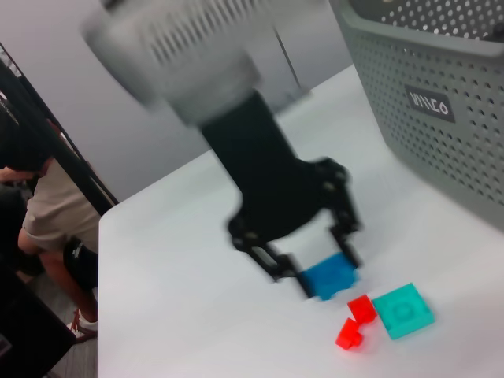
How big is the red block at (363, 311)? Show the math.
Physical size ~ 1.8 cm
Endpoints: (357, 298), (369, 322)
Apparent size = sqrt((369 - 357)**2 + (322 - 298)**2) = 27 px
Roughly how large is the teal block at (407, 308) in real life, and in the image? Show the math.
Physical size ~ 3.1 cm
Endpoints: (381, 320), (424, 301)
Apparent size = sqrt((424 - 381)**2 + (320 - 301)**2) = 47 px
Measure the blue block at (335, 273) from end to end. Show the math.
Physical size ~ 3.5 cm
Endpoints: (312, 288), (352, 264)
Apparent size = sqrt((352 - 312)**2 + (288 - 264)**2) = 47 px
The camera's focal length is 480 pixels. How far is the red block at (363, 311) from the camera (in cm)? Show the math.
Depth = focal length * physical size / apparent size = 480 * 1.8 / 27 = 32.0 cm
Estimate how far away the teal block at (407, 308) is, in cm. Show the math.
Depth = focal length * physical size / apparent size = 480 * 3.1 / 47 = 31.7 cm
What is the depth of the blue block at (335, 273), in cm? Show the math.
Depth = focal length * physical size / apparent size = 480 * 3.5 / 47 = 35.7 cm
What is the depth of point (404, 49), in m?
0.335
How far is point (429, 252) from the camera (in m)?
0.372
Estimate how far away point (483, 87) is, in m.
0.274
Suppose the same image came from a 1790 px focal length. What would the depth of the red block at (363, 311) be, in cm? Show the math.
Depth = focal length * physical size / apparent size = 1790 * 1.8 / 27 = 119.3 cm
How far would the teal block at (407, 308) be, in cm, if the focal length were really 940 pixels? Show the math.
Depth = focal length * physical size / apparent size = 940 * 3.1 / 47 = 62.0 cm
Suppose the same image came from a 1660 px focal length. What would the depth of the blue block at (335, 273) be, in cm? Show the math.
Depth = focal length * physical size / apparent size = 1660 * 3.5 / 47 = 123.6 cm
